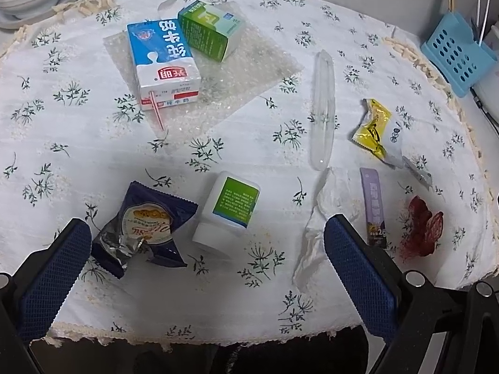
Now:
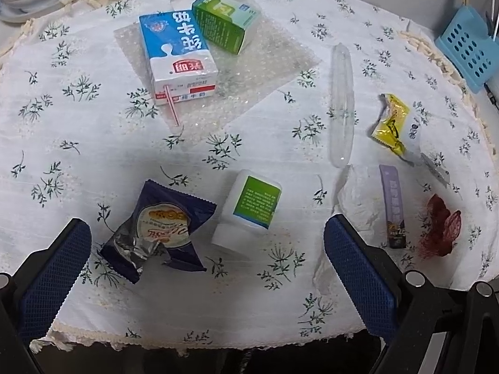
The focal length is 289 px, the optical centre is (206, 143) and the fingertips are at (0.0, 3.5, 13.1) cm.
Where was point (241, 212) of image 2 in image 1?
[220, 211]
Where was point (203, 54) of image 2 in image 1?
[187, 61]
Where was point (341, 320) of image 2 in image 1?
[322, 319]
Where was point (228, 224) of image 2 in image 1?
[209, 223]
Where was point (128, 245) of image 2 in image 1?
[114, 243]
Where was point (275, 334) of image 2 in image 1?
[256, 330]
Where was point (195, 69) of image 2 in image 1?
[179, 76]
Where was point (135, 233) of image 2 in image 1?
[120, 231]
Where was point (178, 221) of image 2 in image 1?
[161, 220]
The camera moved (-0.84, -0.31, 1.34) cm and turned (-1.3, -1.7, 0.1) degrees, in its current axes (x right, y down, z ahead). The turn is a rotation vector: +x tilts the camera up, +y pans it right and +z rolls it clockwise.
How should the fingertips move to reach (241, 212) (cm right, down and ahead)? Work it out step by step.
Same point in image 1: (220, 211)
Lens distortion: small
Corrected for the turn = (220, 211) rotated by (1.3, 1.7, -0.1) degrees = (229, 204)
Disparity in x = 229 - 241 = -12 px
Pixels from centre = 229 - 206 = 23 px
Depth = (focal length * move right - pixels from centre * move ahead) / disparity = (289 * (-0.84) - 23 * 1.34) / (-12) = (-242.76 - 30.82) / (-12) = -273.58 / (-12) = 22.8 cm
Right of the camera ~ 2.8 cm
Down from the camera ~ 5.6 cm
Offset = (right, down, depth) - fingertips = (2.8, 5.6, 22.8) - (0.0, 3.5, 13.1) = (2.8, 2.1, 9.7) cm
Would the fingertips close on that exact spot? no
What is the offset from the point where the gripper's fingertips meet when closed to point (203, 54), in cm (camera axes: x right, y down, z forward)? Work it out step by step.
Same point in image 1: (187, 61)
Lens distortion: small
Corrected for the turn = (187, 61) rotated by (1.3, 1.7, -0.1) degrees = (195, 54)
Disparity in x = 195 - 203 = -8 px, too small to triangulate
Depth by eye ~ 28.8 cm
Right of the camera ~ -0.4 cm
Down from the camera ~ -9.2 cm
Offset = (right, down, depth) - fingertips = (-0.4, -9.2, 28.8) - (0.0, 3.5, 13.1) = (-0.4, -12.7, 15.7) cm
Would the fingertips close on that exact spot? no
